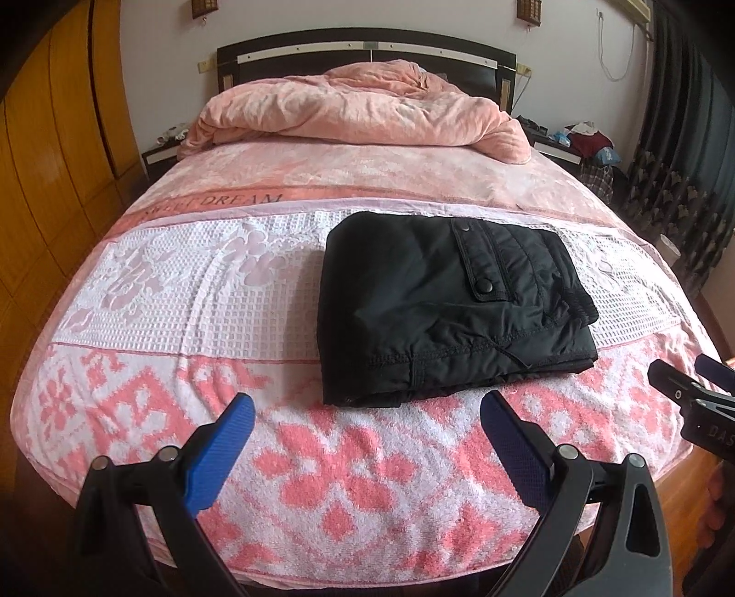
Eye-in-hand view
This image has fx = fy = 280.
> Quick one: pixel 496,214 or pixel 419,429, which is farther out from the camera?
pixel 496,214
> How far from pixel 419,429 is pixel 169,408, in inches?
approximately 10.9 in
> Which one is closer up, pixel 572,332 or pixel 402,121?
pixel 572,332
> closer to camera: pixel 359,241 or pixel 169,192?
pixel 359,241
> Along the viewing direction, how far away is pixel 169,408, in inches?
approximately 9.7 in
